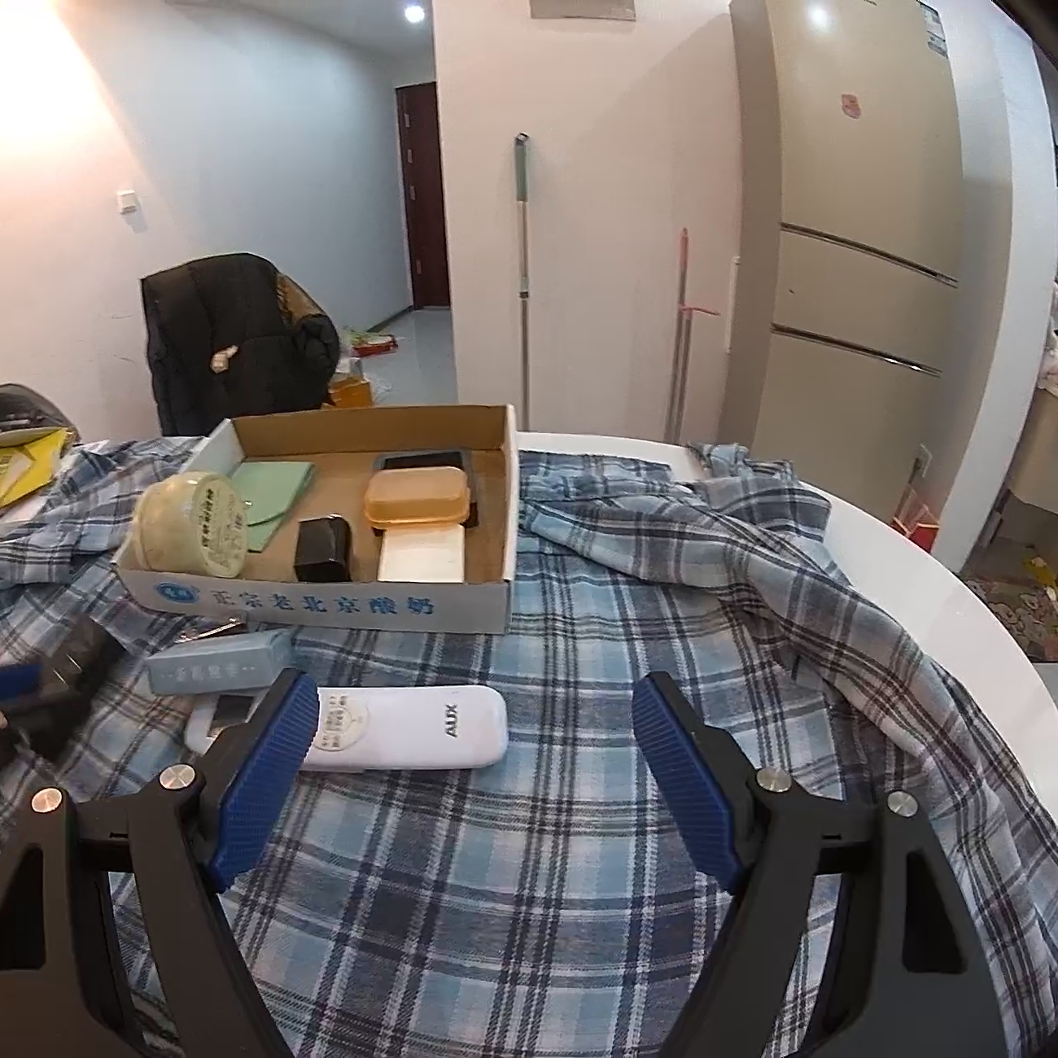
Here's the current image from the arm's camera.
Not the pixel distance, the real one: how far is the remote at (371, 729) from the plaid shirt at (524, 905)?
9.4 cm
